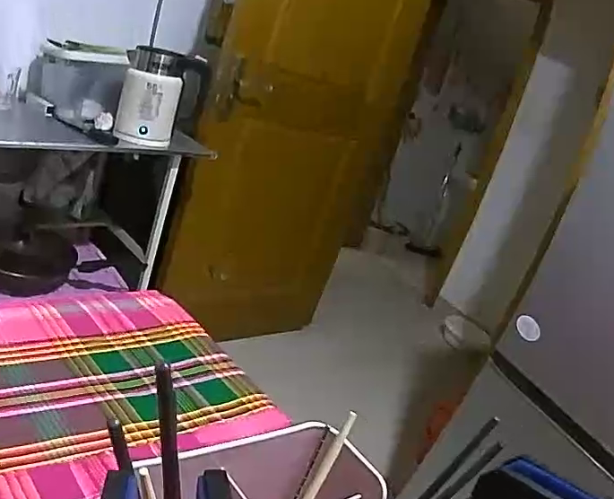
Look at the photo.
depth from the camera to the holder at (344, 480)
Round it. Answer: Roughly 0.3m.
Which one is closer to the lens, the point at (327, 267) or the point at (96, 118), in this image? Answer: The point at (96, 118).
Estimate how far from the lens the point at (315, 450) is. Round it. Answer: Roughly 0.3m.
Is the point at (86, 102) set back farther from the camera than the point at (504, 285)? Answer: No.
